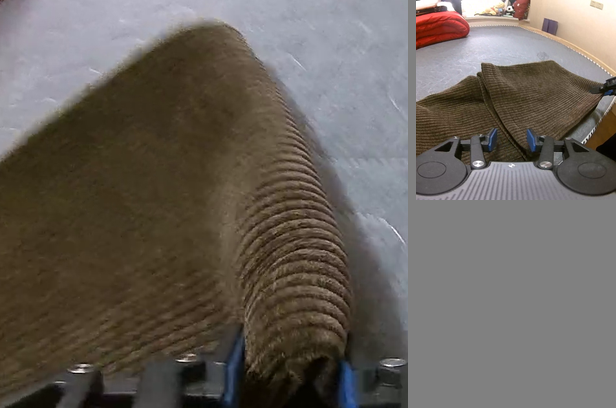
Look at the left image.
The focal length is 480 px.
**The spot at pixel [1, 123] is how far from the camera, in cm? A rough figure will do. Format: JSON**
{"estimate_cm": 54}

**Taking depth into account, what's the distance between the spot at pixel [299, 75] and the spot at pixel [352, 98], in cm? A rough figure will do. Format: JSON**
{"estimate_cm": 5}

**Depth of the spot at pixel [299, 75] from the viewer, in cm? A rough figure will do. Format: JSON**
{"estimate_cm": 30}

**Is the spot at pixel [352, 98] less than 10 cm out from the lens? Format: JSON**
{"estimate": false}

**I need to know: is the spot at pixel [344, 93] nearer the camera than the spot at pixel [29, 125] is? Format: JSON**
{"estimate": true}

**Is the spot at pixel [340, 31] located more distant from the camera compared to the spot at pixel [12, 46]? Format: JSON**
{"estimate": false}

**Distance between the spot at pixel [29, 125] and the spot at pixel [1, 123] please
Report lengths in cm. A rough figure will do. Format: JSON**
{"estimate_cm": 7}

